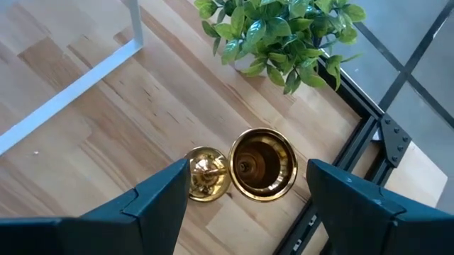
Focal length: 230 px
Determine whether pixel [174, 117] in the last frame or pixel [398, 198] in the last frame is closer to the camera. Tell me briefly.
It's pixel [398, 198] in the last frame.

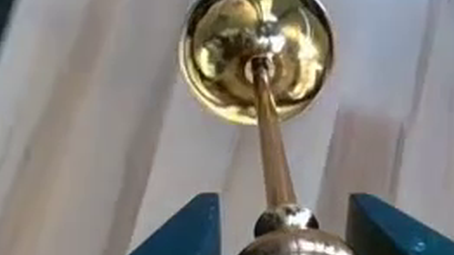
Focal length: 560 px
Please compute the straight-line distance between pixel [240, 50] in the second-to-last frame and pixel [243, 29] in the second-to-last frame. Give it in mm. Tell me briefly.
Around 22 mm, point to point.

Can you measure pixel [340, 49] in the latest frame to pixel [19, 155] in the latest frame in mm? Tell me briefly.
Estimated: 182 mm.

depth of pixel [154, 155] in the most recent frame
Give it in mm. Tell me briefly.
Roughly 298 mm from the viewpoint.

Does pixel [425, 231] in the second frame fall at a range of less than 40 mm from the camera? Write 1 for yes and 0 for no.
0

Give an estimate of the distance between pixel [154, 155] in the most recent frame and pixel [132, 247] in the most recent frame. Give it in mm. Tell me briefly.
Close to 49 mm.

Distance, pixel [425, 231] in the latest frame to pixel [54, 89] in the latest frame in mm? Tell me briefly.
Close to 250 mm.

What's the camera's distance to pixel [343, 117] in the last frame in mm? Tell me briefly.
Pixel [343, 117] in the last frame sits about 306 mm away.

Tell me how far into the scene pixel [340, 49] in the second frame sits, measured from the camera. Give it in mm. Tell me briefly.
It's roughly 312 mm from the lens.

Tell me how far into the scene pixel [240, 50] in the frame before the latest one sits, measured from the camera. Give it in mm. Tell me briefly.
Its depth is about 228 mm.

